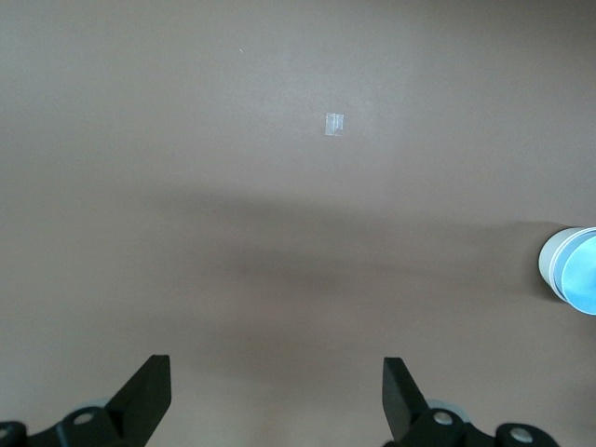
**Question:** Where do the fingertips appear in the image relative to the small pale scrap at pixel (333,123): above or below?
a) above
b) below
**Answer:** b

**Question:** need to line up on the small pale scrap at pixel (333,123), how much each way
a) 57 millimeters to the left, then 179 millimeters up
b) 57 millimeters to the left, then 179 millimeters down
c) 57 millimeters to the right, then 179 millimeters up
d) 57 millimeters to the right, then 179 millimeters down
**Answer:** c

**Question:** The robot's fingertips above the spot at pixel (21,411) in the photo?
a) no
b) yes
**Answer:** b

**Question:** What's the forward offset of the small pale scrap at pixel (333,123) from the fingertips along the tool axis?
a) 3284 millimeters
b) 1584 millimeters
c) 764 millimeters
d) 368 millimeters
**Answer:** d

